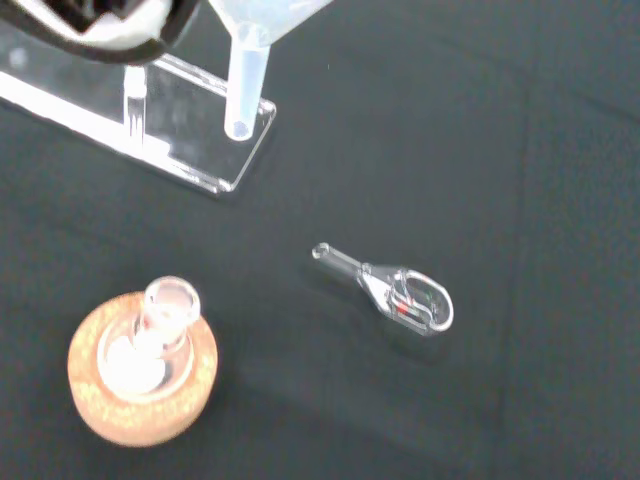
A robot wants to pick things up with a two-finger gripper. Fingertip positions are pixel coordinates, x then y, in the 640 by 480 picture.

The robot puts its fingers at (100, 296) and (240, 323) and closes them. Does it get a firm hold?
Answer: Yes

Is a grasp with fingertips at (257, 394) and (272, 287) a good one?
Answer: No

